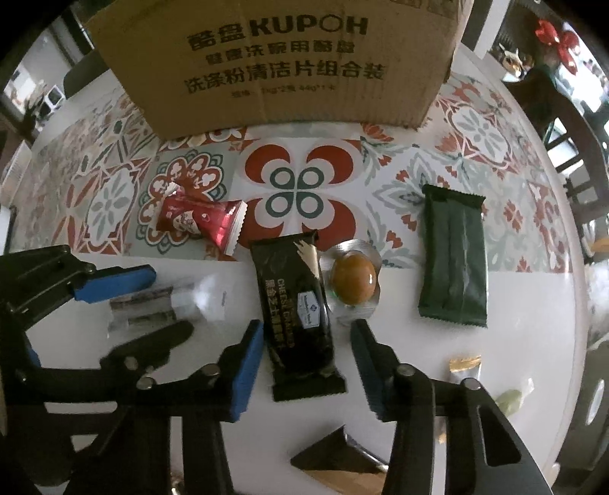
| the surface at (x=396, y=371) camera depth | 7 centimetres |
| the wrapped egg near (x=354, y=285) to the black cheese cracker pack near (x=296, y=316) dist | 3 centimetres |
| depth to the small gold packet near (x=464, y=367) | 11 centimetres |
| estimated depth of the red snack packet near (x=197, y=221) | 12 centimetres |
